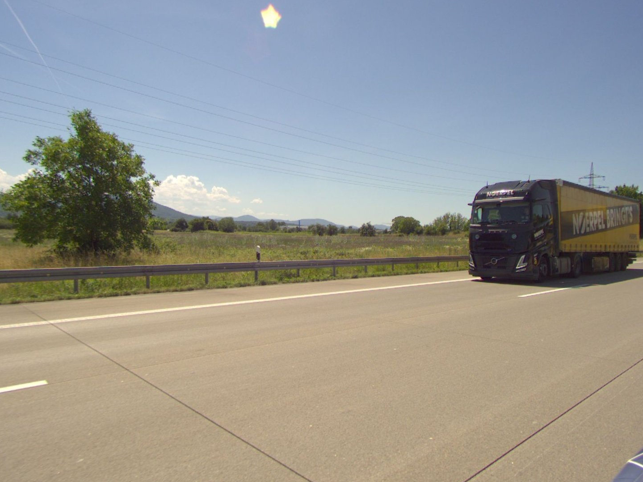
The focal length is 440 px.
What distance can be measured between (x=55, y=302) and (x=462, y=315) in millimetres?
9087

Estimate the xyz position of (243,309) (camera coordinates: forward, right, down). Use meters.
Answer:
(9.28, -1.65, 1.40)

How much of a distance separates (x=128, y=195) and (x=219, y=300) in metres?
18.1

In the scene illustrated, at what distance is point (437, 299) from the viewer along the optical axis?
11.5 meters

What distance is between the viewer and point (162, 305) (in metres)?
9.82

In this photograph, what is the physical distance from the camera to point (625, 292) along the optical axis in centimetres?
1362

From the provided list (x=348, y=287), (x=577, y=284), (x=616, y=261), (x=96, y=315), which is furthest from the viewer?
(x=616, y=261)

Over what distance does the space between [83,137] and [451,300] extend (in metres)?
19.9

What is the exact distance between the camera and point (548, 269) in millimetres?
17329

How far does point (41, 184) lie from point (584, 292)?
2650cm

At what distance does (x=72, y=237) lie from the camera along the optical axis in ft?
79.8

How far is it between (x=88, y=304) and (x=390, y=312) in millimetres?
6728

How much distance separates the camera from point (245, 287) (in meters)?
13.7

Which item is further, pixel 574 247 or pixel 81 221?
pixel 81 221

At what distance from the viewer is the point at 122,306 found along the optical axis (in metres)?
9.61

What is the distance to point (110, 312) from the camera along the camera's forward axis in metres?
8.64

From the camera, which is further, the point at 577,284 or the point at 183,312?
the point at 577,284

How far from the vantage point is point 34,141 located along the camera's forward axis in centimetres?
2234

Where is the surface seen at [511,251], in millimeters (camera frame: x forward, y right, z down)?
(17163, 7039, 388)

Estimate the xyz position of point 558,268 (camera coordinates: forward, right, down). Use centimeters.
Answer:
(1841, 934, 106)

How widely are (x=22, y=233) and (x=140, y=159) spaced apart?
714cm

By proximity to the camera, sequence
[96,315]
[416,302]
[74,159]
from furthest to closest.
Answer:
[74,159], [416,302], [96,315]

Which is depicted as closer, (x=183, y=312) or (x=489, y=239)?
(x=183, y=312)
